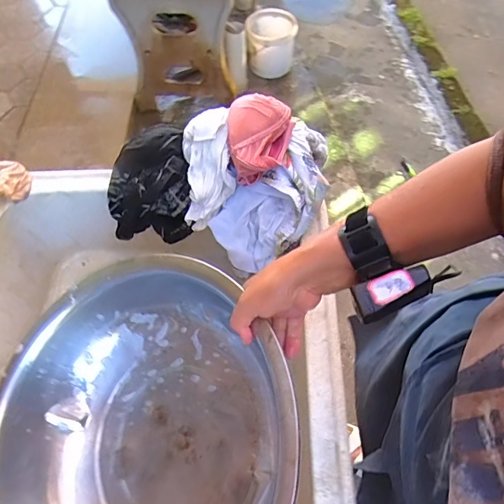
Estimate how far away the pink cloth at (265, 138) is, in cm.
59.8
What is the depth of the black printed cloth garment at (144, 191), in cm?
66.5
